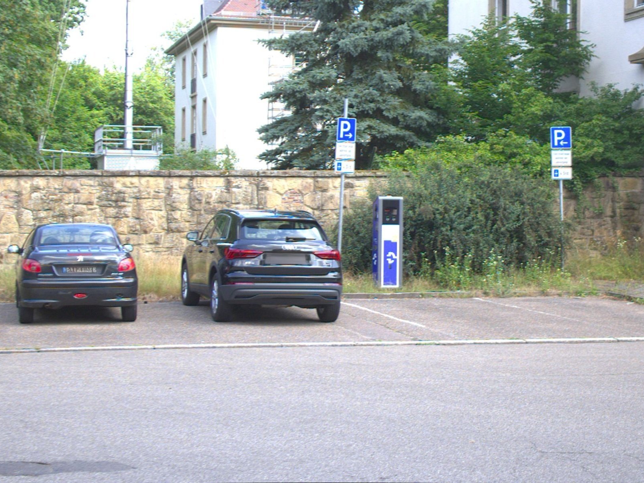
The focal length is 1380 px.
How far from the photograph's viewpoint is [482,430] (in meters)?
9.22

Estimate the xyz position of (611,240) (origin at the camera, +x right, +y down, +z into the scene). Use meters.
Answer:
(6.09, -0.03, 29.04)

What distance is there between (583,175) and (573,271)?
2.00 metres

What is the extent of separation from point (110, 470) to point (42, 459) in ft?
1.80

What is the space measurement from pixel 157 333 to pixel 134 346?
1.49m

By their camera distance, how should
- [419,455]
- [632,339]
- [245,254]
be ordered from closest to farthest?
[419,455]
[632,339]
[245,254]

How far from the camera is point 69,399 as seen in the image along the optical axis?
1071 centimetres

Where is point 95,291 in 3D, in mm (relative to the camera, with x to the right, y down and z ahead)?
(-3083, 679, 18755)

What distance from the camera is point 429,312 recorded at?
2092cm

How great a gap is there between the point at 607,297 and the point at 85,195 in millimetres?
9937

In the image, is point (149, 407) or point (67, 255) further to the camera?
point (67, 255)

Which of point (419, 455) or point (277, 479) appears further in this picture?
point (419, 455)

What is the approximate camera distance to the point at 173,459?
809 centimetres

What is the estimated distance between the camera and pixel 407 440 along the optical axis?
28.8ft

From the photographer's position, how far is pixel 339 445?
859cm

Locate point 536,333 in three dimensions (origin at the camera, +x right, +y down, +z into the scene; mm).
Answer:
(2850, 1206, 18312)

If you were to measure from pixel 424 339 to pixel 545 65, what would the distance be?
15.8 meters

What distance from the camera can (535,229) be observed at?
2569 centimetres

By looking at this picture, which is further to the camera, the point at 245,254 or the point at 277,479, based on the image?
the point at 245,254

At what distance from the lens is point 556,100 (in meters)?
29.0

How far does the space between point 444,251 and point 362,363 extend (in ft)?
38.4

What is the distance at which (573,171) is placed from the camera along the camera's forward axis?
26.9 m

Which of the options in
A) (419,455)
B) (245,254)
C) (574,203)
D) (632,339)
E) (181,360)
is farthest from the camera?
(574,203)
